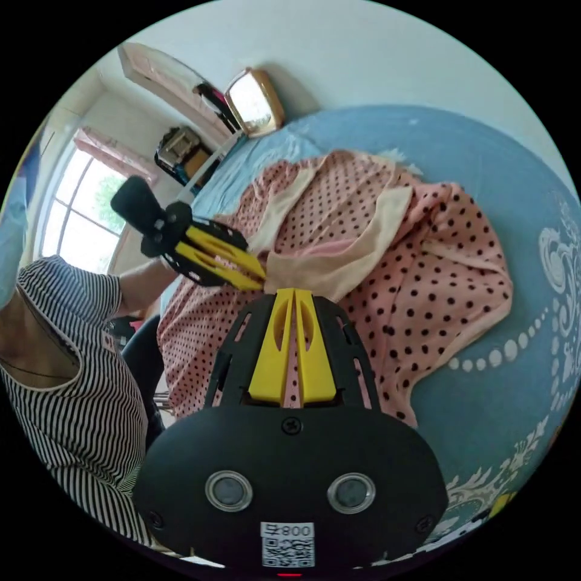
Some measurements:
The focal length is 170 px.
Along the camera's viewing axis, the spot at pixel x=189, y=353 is 36.2 cm out.
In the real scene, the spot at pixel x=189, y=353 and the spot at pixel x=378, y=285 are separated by 42.8 cm, point to point.
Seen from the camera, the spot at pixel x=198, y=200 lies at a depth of 90.0 cm.
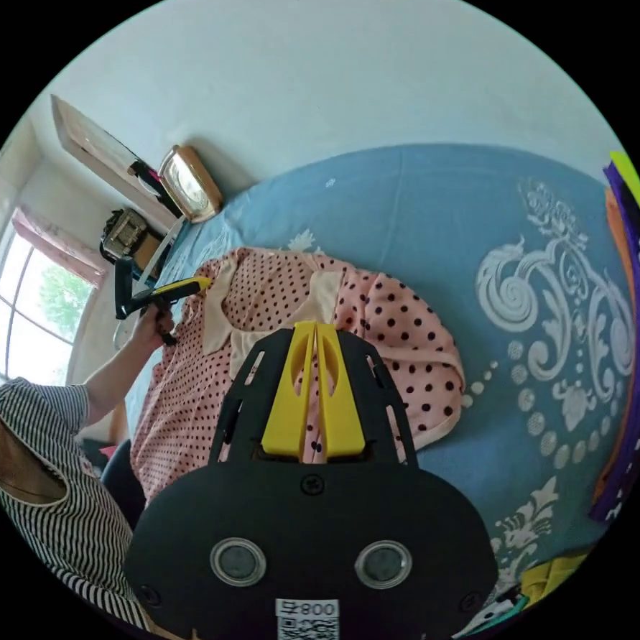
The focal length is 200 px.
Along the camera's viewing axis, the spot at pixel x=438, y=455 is 14.6 cm out.
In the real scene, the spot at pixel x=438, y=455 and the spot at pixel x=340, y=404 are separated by 16.2 cm, point to point.
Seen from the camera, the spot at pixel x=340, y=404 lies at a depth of 7.2 cm.
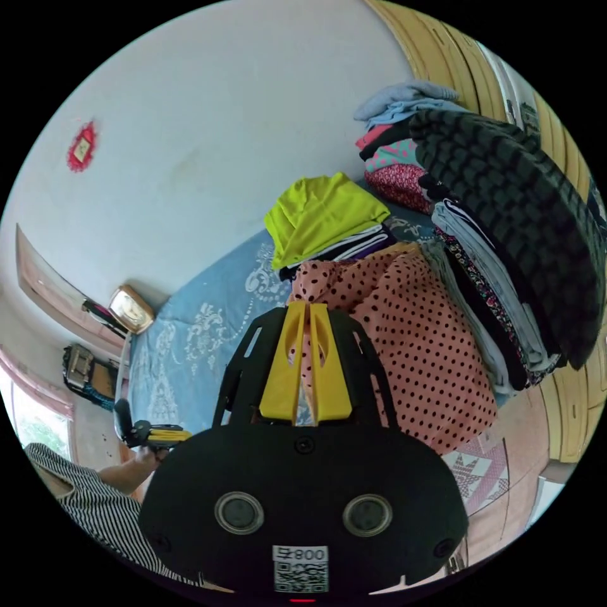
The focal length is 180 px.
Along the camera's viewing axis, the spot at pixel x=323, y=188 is 61.5 cm out.
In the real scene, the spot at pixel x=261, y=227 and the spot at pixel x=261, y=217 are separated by 6.7 cm, point to point.
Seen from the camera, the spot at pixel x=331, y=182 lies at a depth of 60.7 cm.
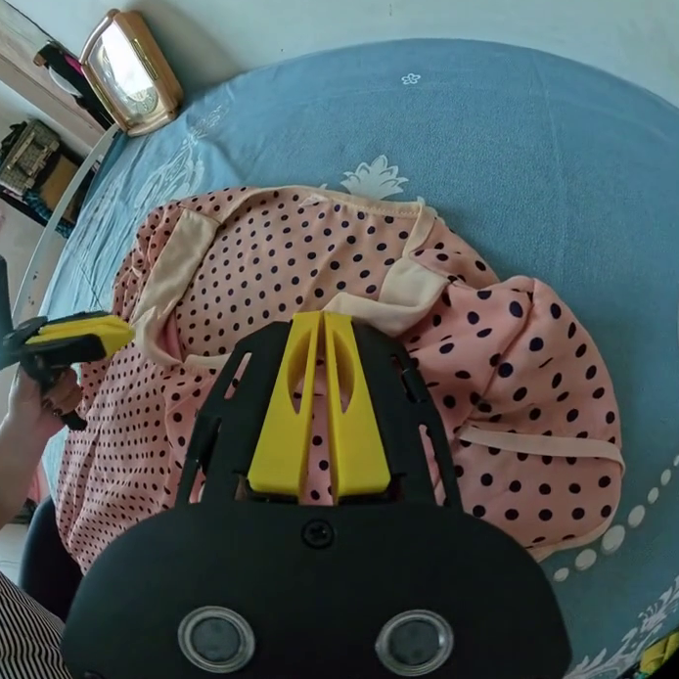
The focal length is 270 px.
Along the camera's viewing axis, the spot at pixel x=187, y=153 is 42.2 cm out.
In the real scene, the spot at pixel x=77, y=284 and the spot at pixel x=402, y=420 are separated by 85.8 cm, point to point.
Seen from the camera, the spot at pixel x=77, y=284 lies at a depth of 51.6 cm.
